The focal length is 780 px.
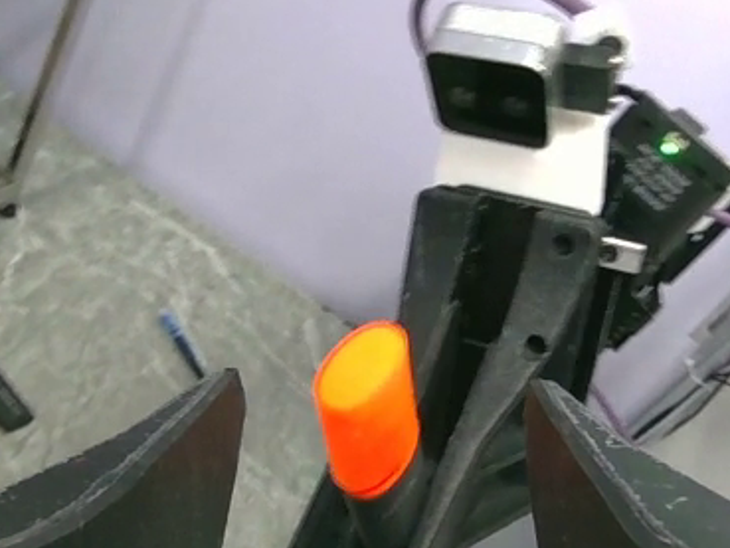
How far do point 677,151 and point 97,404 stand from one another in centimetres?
47.4

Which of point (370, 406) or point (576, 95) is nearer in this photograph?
point (370, 406)

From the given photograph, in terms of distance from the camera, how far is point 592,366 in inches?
10.44

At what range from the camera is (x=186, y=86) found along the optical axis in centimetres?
85.7

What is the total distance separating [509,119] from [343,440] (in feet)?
0.432

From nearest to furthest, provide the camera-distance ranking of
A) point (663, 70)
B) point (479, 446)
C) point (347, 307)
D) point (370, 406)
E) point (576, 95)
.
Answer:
point (370, 406)
point (479, 446)
point (576, 95)
point (663, 70)
point (347, 307)

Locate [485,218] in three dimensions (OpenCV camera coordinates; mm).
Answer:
(41, -19, 260)

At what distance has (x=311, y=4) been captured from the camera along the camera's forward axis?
0.788m

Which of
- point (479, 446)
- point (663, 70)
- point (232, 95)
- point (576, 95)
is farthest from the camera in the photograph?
point (232, 95)

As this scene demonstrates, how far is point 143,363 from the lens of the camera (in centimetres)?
66.3

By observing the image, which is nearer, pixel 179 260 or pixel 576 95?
pixel 576 95

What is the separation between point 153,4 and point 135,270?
28.8 cm

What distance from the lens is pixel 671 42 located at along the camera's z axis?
0.718 meters

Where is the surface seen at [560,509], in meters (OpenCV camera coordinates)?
(0.028, 0.034, 0.109)

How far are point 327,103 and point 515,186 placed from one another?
0.586m

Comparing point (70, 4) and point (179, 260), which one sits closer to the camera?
point (70, 4)

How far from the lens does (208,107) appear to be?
0.861 metres

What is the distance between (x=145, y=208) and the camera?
2.720ft

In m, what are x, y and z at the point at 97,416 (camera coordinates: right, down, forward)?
(-0.202, 0.108, 0.596)

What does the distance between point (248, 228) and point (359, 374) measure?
2.480ft

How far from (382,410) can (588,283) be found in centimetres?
10.1

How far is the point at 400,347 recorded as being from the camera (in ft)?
0.566

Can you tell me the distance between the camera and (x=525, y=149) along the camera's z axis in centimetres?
26.4
